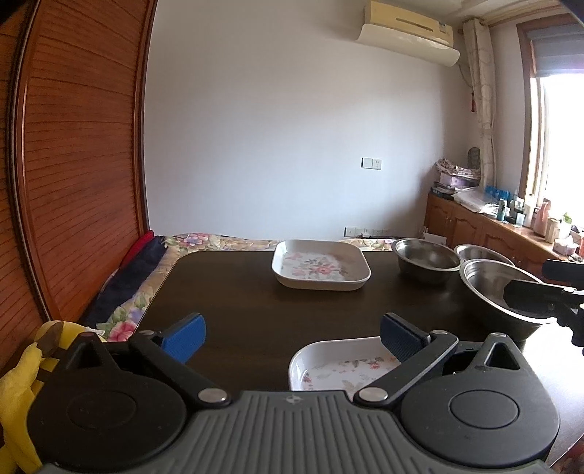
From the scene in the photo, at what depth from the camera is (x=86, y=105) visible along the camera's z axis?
569 mm

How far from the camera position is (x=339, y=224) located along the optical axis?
214.4 cm

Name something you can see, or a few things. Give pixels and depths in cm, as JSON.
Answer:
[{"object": "wooden cabinet", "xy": [475, 226], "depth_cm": 153.4}, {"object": "floral cover", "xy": [203, 241], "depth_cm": 130.7}, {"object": "dark table", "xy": [237, 291], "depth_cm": 36.5}]

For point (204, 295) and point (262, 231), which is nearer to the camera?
point (204, 295)

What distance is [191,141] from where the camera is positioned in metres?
1.798

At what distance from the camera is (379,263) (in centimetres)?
45.8

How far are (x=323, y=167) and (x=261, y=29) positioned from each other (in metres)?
1.203

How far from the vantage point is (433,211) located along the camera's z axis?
6.641 ft

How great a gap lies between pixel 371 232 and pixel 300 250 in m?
1.823

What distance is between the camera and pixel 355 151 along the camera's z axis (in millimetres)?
1930

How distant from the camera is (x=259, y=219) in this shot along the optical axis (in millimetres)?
2080

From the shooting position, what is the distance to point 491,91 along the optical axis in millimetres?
1404

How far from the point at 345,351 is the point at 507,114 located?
2.222 meters

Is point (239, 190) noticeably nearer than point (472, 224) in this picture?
No

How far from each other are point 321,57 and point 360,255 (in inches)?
73.63

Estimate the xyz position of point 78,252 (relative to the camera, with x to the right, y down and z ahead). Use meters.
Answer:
(-0.657, -0.008, 0.643)

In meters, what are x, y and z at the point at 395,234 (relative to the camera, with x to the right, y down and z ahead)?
(0.863, -0.170, 2.209)
